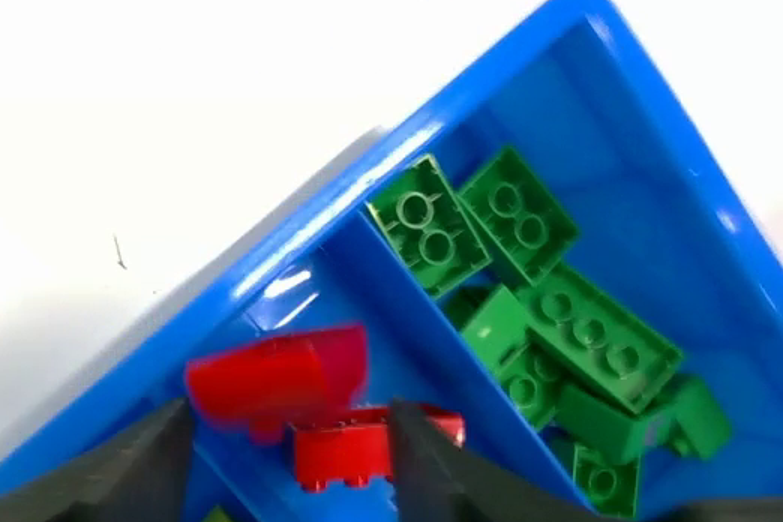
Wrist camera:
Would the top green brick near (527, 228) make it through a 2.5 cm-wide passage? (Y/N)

N

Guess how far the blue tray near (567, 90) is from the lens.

18.7 cm

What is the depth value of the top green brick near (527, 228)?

22.8 cm

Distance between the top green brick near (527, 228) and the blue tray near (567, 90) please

5.5 cm

